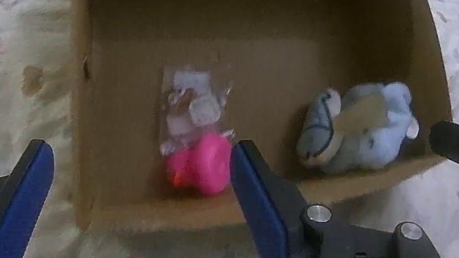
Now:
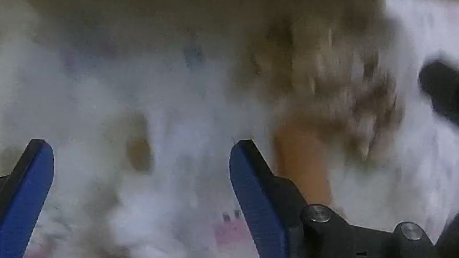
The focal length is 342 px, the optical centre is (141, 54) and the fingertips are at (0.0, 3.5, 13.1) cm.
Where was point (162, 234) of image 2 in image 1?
out of view
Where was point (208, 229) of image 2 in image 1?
out of view
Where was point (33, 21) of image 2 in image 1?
[125, 254]
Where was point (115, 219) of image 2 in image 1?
out of view
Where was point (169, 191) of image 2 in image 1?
out of view
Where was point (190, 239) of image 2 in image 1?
out of view
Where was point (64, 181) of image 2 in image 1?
out of view
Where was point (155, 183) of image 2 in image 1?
out of view
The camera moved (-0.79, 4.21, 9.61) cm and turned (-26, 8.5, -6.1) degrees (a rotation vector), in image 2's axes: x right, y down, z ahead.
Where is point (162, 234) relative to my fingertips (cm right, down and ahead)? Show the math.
Match in image 1: out of view, so can't triangulate
Estimated depth: about 11.5 cm
Right of the camera: about 0.8 cm
Down from the camera: about 6.7 cm
Offset = (right, down, depth) - fingertips = (0.8, 6.7, 11.5) - (0.0, 3.5, 13.1) = (0.8, 3.2, -1.6) cm
Is that point where the fingertips would close? no
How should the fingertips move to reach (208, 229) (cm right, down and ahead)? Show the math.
Match in image 1: out of view, so can't triangulate
Estimated depth: about 14.4 cm
Right of the camera: about 3.2 cm
Down from the camera: about 8.3 cm
Offset = (right, down, depth) - fingertips = (3.2, 8.3, 14.4) - (0.0, 3.5, 13.1) = (3.2, 4.8, 1.3) cm
Is that point where the fingertips would close? no
